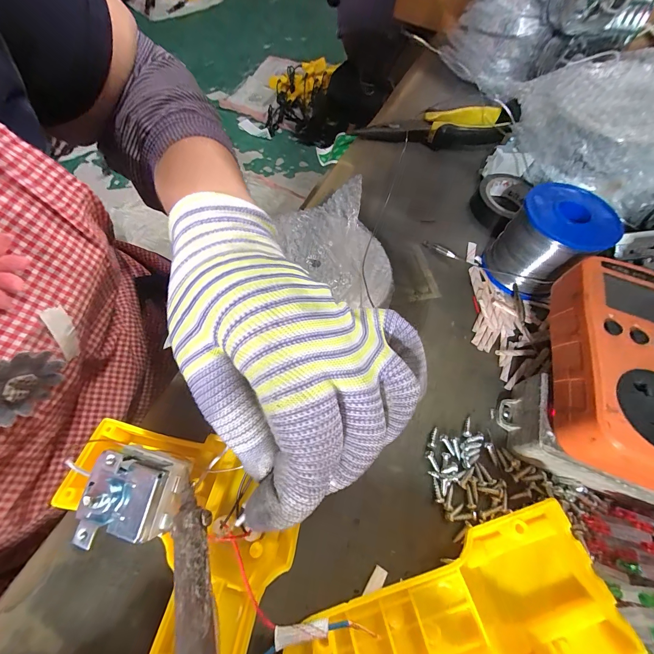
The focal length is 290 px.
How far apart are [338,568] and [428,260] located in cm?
23.4

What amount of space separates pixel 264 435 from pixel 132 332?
7.58 inches

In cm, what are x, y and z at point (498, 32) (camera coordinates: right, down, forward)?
(20.6, -35.5, 35.4)

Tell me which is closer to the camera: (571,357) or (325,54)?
(571,357)

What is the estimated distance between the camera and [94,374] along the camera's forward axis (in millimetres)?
213

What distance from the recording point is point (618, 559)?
0.504 ft

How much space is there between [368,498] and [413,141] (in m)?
0.364

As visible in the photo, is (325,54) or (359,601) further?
(325,54)

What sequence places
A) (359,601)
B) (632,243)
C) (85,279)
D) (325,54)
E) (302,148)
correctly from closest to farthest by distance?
(359,601), (85,279), (632,243), (302,148), (325,54)

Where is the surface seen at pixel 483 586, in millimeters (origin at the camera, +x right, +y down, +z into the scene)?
(82, 135, 153)

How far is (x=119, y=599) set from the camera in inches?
5.84

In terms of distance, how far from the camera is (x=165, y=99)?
0.662ft

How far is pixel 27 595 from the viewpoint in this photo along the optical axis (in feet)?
0.475

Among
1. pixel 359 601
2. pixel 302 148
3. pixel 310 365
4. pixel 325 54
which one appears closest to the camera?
pixel 310 365

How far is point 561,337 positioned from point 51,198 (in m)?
0.292

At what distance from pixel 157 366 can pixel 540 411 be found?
0.318 m

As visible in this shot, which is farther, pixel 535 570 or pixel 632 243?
pixel 632 243

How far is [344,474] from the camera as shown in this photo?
0.367ft

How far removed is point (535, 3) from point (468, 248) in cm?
30.4

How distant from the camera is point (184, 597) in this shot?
101 millimetres

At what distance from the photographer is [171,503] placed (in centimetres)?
13.3

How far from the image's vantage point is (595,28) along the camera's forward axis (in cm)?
30.3

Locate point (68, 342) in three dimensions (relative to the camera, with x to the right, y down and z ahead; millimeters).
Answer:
(-139, 8, 158)
